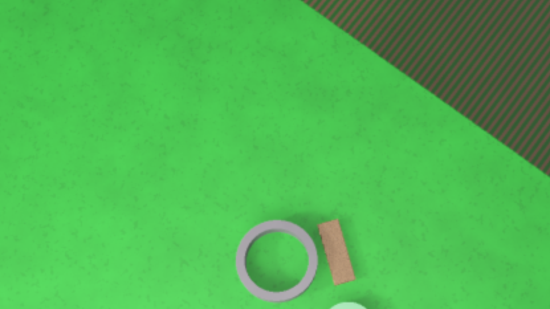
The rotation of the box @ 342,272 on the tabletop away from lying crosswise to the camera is 75 deg.
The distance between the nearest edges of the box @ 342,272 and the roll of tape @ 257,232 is 0.011 m.
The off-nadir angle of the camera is 16 deg.
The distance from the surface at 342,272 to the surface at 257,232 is 0.111 m.
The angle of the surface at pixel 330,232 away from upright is 90 deg.
